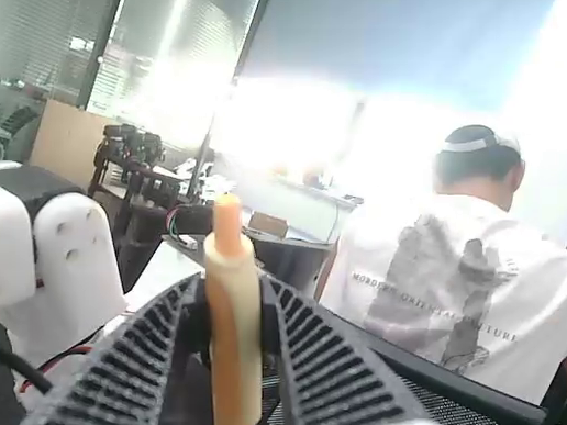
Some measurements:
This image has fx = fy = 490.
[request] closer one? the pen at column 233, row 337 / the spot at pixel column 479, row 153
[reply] pen at column 233, row 337
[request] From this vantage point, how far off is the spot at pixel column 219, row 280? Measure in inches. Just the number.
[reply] 5
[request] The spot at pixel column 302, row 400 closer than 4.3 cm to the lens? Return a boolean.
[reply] false
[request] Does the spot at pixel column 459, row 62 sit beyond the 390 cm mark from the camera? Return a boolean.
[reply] false
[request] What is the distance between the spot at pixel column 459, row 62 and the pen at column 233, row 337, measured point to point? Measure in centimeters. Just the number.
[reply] 281
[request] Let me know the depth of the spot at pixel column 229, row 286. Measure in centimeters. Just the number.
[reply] 12
